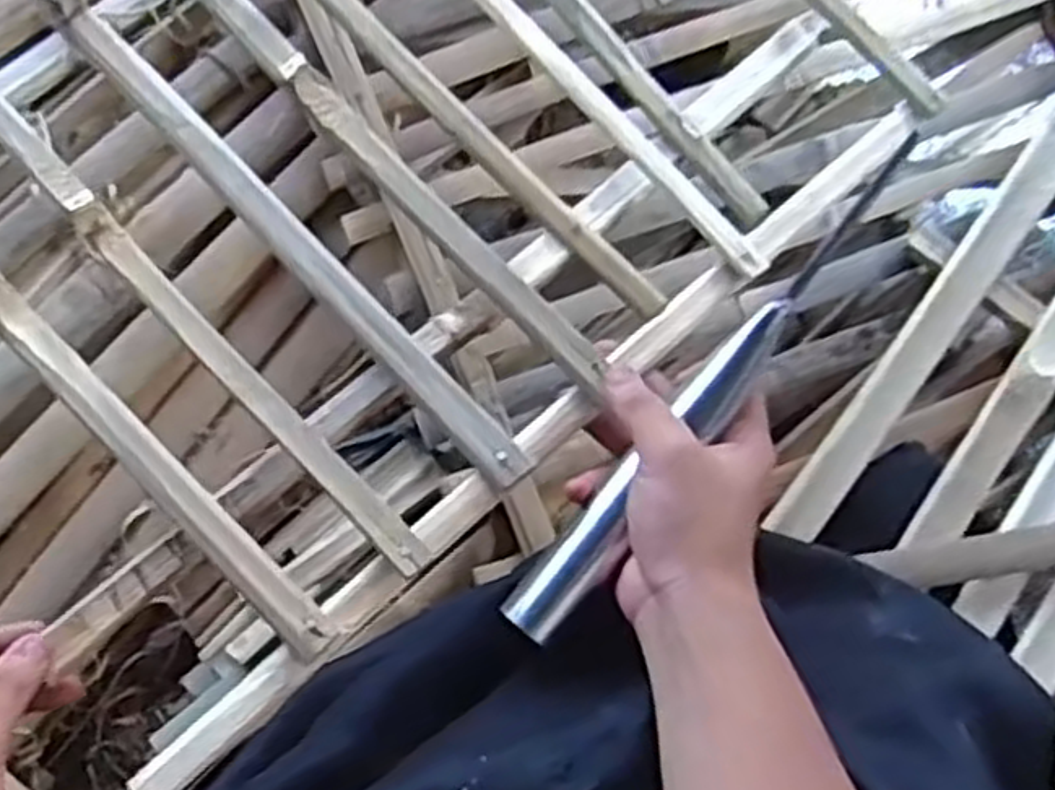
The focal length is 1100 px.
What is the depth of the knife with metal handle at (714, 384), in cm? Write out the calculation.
Edge pixels: (923, 131), (503, 618)
Real size ≈ 28.2 cm
Apparent size = √((923 − 503)² + (618 − 131)²) = 643 px
Distance = focal length × real size / apparent size = 1100 × 28.2 / 643 = 48.2 cm
